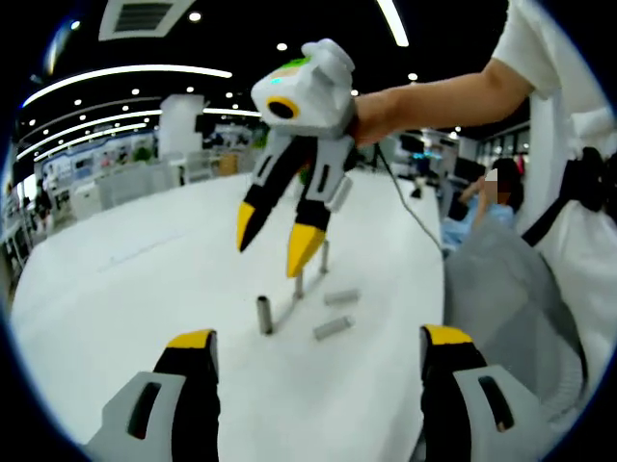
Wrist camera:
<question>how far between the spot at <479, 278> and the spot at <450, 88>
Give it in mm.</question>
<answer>299 mm</answer>
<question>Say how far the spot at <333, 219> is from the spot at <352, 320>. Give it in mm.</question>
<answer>372 mm</answer>
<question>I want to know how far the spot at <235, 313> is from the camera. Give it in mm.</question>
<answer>245 mm</answer>
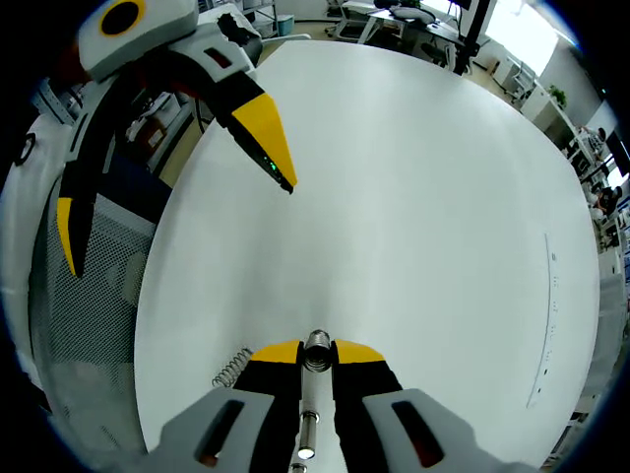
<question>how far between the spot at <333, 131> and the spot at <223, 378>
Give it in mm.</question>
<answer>294 mm</answer>
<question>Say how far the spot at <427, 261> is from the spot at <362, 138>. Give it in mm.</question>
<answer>159 mm</answer>
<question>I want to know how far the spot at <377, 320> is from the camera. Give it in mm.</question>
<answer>167 mm</answer>
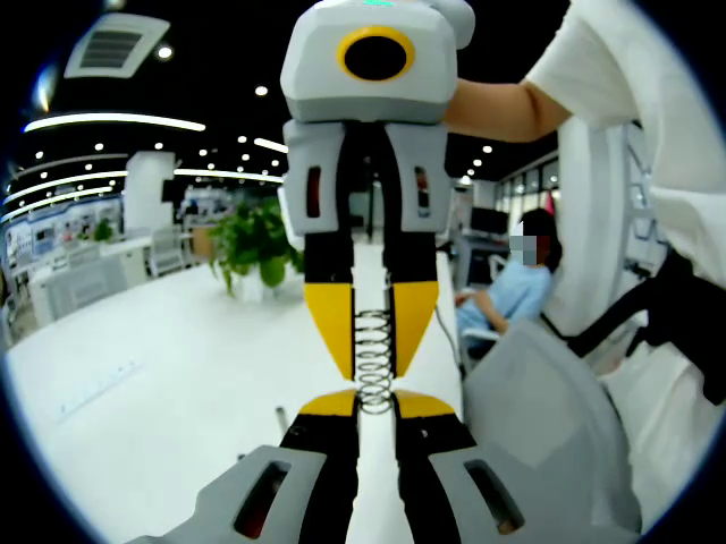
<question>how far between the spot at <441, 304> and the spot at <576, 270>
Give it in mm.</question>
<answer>2165 mm</answer>
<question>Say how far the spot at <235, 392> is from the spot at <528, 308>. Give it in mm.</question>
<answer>991 mm</answer>
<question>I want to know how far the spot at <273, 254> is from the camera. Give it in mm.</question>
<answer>596 mm</answer>
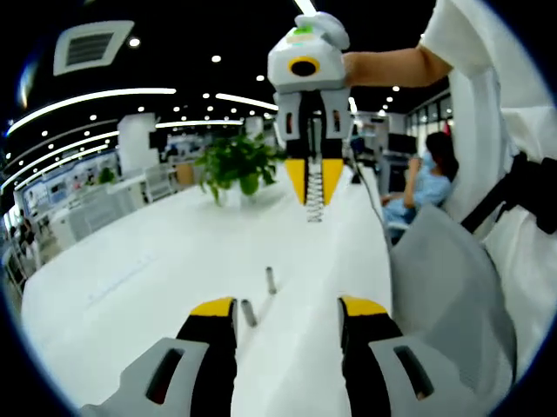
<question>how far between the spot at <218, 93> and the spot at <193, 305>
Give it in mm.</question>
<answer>5563 mm</answer>
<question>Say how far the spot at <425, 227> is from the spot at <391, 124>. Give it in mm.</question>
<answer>6672 mm</answer>
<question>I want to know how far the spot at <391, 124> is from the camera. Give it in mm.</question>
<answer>5112 mm</answer>
